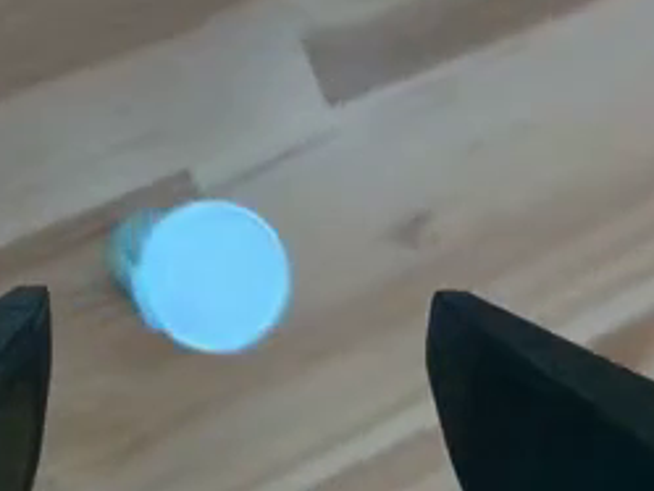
[request] closer to camera: the spot at pixel (x=518, y=35) or the white-capped bottle at (x=200, y=274)? Return JSON.
[reply] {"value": "white-capped bottle at (x=200, y=274)"}
[request] Depth check: is the spot at pixel (x=158, y=3) in front of the spot at pixel (x=460, y=122) from the camera's point of view? Return JSON.
[reply] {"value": true}
[request] the spot at pixel (x=513, y=468) further than 60 mm from cam
Return JSON.
[reply] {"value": true}
